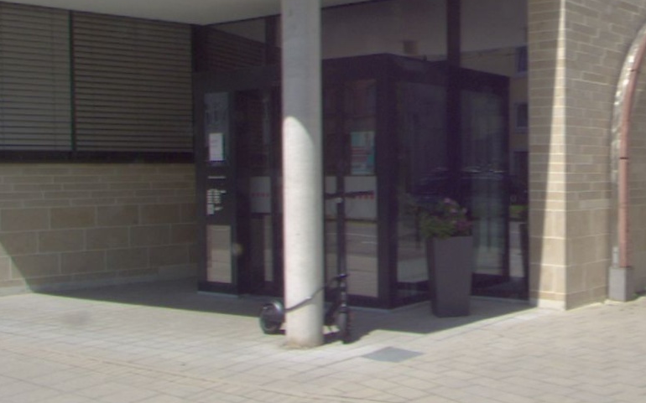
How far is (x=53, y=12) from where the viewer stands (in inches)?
429

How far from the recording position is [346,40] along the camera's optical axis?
12.8m

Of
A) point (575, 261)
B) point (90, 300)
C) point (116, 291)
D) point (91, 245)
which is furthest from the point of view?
point (91, 245)

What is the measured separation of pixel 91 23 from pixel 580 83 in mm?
6315

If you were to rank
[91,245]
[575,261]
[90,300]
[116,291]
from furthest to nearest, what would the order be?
[91,245] > [116,291] > [90,300] > [575,261]

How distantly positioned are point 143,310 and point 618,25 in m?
5.74

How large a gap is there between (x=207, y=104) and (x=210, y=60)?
2.19 m

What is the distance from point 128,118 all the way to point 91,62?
0.80m

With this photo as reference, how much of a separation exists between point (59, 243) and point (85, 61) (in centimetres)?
220

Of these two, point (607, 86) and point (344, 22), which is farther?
point (344, 22)

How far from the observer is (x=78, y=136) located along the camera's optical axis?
11080 millimetres

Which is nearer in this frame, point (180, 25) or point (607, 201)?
point (607, 201)

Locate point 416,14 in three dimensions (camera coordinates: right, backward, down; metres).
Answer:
(1.21, -10.60, -2.32)

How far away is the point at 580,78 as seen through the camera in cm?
808

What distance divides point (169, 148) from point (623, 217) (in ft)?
20.3

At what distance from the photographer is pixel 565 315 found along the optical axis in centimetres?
762

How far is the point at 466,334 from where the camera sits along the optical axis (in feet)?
22.6

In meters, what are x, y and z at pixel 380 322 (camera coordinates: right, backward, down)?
(0.54, -7.64, 1.07)

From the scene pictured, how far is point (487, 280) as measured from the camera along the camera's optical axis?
31.7 feet

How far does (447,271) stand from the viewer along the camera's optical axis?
781 cm

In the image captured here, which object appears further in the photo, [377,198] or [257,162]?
[257,162]

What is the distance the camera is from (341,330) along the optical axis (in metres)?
6.83

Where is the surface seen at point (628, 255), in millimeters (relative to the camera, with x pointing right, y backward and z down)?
(3254, -8385, 563)
